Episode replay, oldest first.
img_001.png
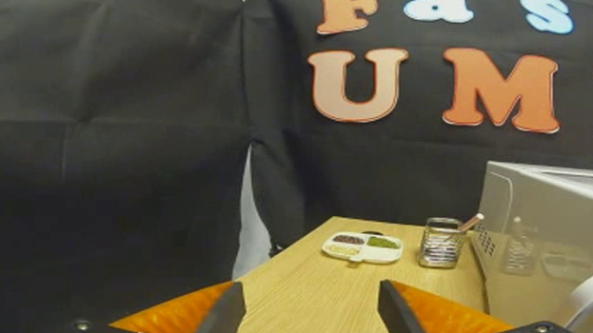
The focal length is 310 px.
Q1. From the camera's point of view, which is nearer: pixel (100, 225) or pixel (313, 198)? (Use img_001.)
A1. Pixel (100, 225).

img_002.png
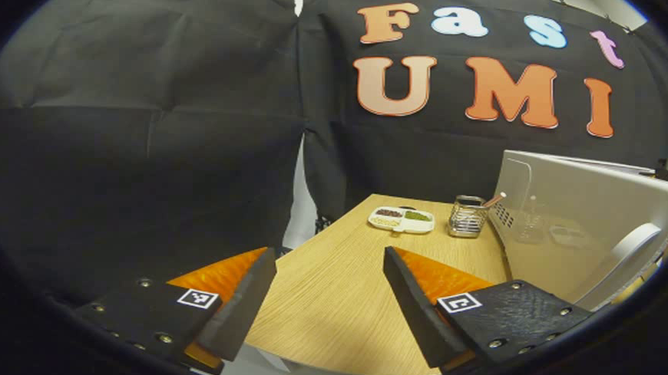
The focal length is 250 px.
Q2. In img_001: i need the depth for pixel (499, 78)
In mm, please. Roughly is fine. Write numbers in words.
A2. Seven hundred forty-nine millimetres.

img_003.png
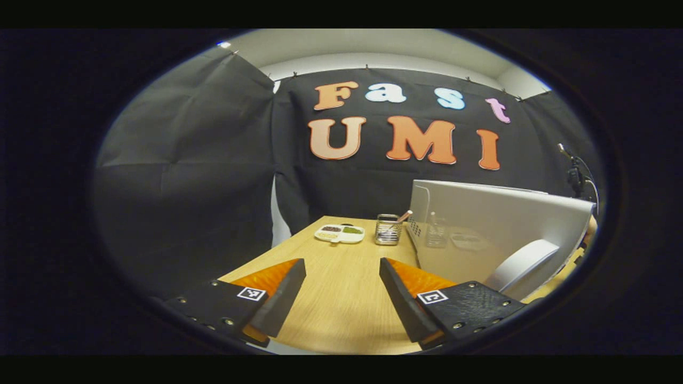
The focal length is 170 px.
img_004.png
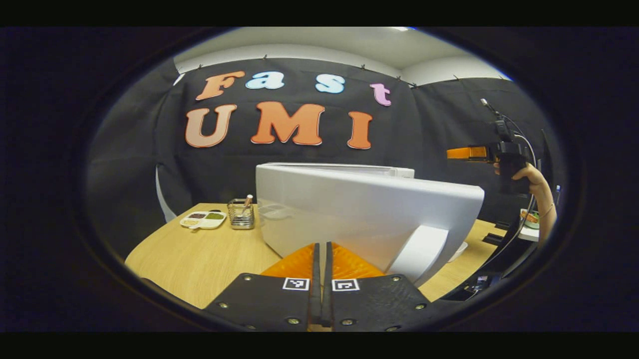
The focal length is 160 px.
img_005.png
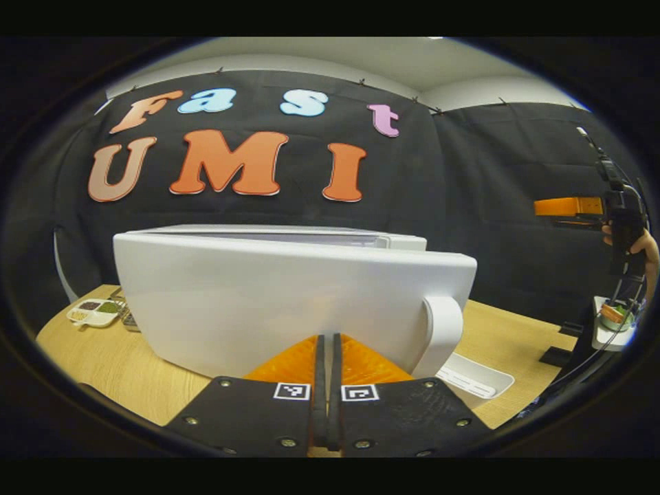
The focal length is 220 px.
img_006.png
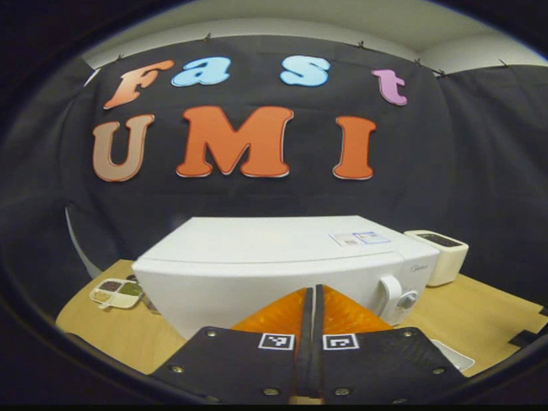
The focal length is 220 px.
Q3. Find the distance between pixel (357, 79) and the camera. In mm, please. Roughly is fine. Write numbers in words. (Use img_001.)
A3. Nine hundred forty-three millimetres.

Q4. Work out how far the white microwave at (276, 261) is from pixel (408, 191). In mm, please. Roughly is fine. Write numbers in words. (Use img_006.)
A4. Eight hundred twenty-seven millimetres.

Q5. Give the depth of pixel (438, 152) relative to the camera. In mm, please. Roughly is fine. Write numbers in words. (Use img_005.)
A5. One thousand sixty-four millimetres.

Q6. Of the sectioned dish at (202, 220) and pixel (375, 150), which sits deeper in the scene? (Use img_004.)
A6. Pixel (375, 150).

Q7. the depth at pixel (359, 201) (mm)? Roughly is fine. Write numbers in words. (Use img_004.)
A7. One hundred fifty-one millimetres.

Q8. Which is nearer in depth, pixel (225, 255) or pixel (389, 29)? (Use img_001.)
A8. Pixel (389, 29).

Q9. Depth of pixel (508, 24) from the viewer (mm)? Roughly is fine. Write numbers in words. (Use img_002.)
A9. Five hundred ninety-three millimetres.

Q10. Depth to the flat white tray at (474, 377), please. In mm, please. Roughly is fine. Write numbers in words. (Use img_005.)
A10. Two hundred eleven millimetres.

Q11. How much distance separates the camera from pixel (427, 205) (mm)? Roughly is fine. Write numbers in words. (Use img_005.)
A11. One thousand forty-eight millimetres.

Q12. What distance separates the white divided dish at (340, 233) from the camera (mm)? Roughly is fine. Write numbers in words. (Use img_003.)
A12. Six hundred six millimetres.

